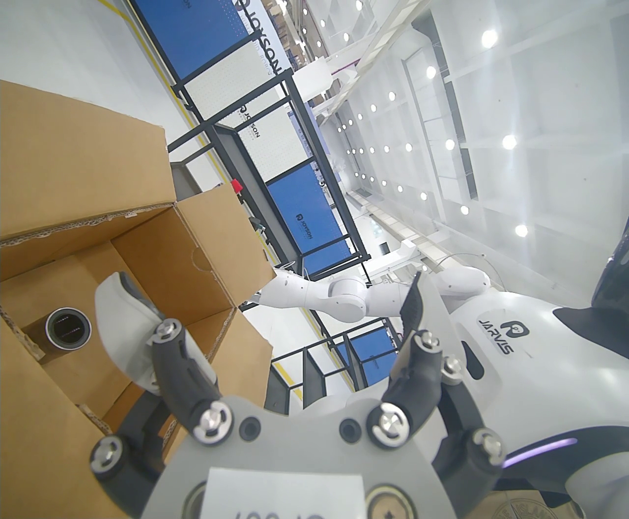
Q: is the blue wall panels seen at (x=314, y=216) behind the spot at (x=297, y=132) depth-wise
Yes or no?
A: yes
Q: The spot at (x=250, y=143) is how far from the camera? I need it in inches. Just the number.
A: 111.0
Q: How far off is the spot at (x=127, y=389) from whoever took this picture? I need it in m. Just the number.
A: 0.350
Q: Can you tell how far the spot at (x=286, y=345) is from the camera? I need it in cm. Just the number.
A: 263.9
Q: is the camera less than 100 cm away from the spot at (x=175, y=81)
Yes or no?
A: no
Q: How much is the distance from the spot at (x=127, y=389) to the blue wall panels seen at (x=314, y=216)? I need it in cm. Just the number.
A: 298.3
